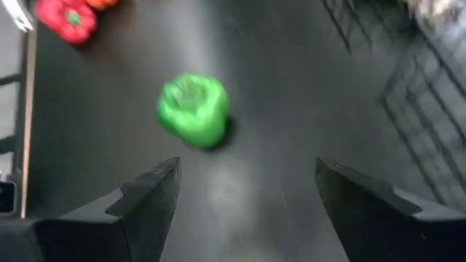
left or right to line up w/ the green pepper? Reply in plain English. Hmm, left.
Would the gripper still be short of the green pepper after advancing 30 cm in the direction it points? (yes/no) No.
